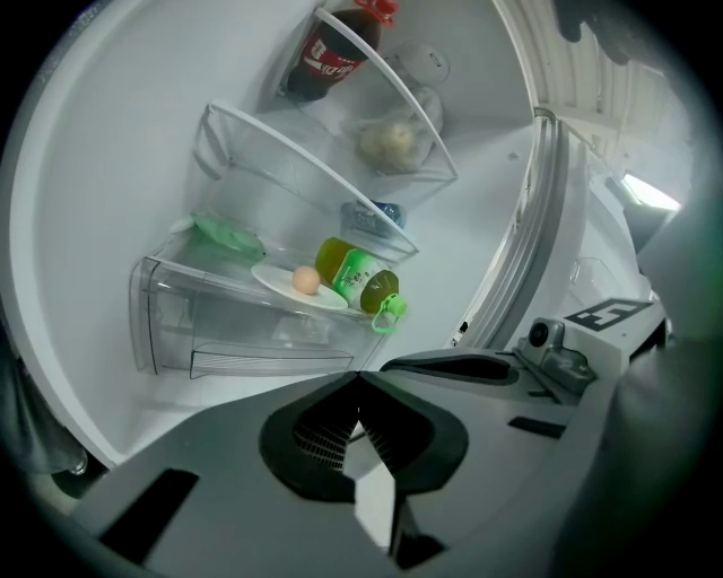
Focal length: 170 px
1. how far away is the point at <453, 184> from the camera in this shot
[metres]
0.323 m
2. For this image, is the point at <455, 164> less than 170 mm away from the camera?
No
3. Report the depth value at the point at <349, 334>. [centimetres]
30.3 cm
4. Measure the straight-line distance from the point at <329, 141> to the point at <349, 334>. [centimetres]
49.9 cm
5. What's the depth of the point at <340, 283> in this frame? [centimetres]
34.8 cm
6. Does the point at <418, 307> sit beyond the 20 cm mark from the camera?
Yes
